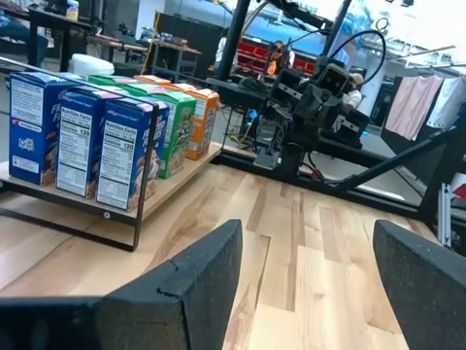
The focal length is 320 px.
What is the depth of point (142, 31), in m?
4.342
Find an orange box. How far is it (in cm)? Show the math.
Location: (207, 97)
Edges: (201, 157), (203, 90)
Apparent size = sqrt((203 - 201)^2 + (157 - 90)^2) = 67 px
True size: about 12.7 cm
Depth = focal length * true size / apparent size = 320 * 12.7 / 67 = 60.7 cm
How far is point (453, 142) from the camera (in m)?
0.715
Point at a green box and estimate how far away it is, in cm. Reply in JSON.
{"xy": [179, 101], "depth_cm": 45.3}
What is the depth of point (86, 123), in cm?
33.9
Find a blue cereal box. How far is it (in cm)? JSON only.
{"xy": [37, 87], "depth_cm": 32.8}
